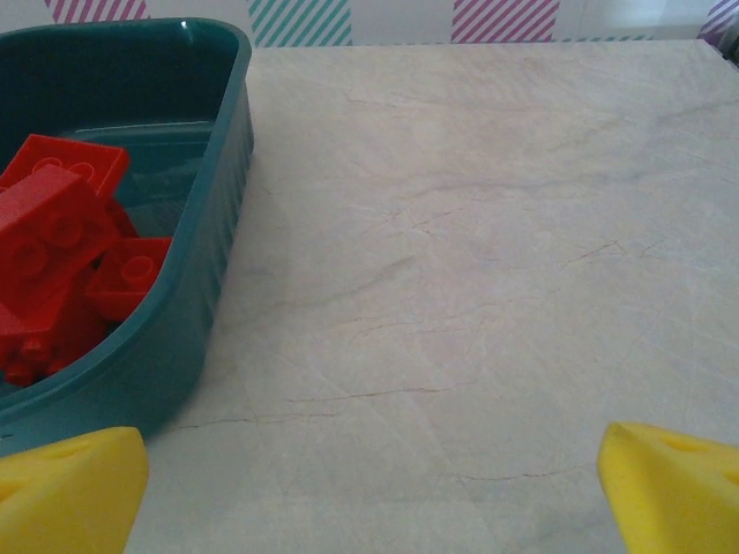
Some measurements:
### Work out how far the spot at (330, 110) is from the camera's viewpoint. A rough figure will do. Say it as you would aloud.
thirty-one centimetres

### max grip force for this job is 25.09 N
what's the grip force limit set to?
25.09 N

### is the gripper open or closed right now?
it's open

### Depth check: which is nearer the camera, the spot at (658, 477) or the teal bin near (198, 300)?
the spot at (658, 477)

### i need the depth for the spot at (550, 453)
A rough figure will do. Say it as you would aloud.
sixteen centimetres

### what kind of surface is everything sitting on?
it's a pale, stone-look surface with thin darker veins.

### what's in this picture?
a teal plastic bin holding red toy bricks sits on a pale marbled surface, with two yellow gripper fingers at the bottom edges.

### What is the distance between the camera and the spot at (234, 446)? A rough figure will do. Say it as you would aloud.
sixteen centimetres

